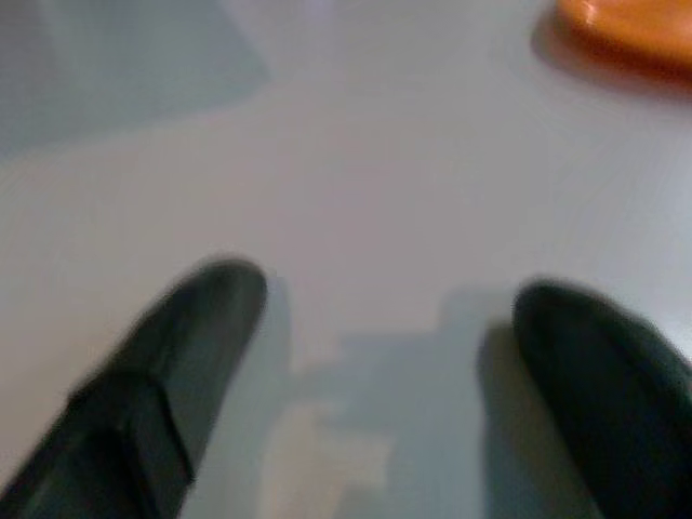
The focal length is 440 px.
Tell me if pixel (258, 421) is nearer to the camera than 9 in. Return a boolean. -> true
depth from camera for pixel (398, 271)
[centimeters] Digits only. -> 11.7
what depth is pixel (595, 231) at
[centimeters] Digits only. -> 11.9
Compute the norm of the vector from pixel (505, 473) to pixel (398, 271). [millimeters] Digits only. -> 53
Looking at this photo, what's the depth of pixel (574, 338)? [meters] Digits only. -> 0.091
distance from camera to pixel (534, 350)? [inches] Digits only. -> 3.6
